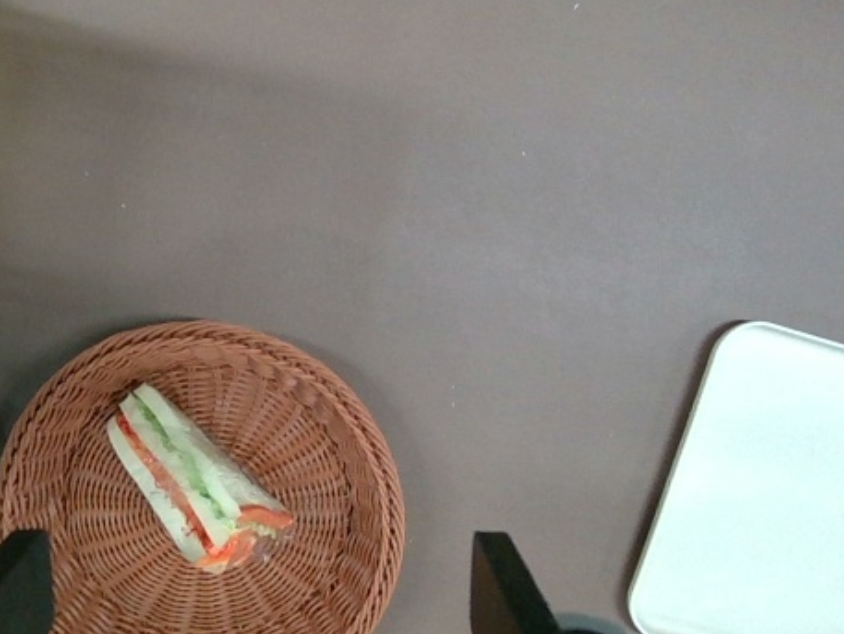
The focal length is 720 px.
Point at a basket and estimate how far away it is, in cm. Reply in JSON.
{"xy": [143, 575], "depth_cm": 55.4}
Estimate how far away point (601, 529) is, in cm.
56.8
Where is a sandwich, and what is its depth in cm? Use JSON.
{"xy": [196, 477], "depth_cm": 45.8}
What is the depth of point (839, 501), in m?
0.567
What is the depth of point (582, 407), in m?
0.559
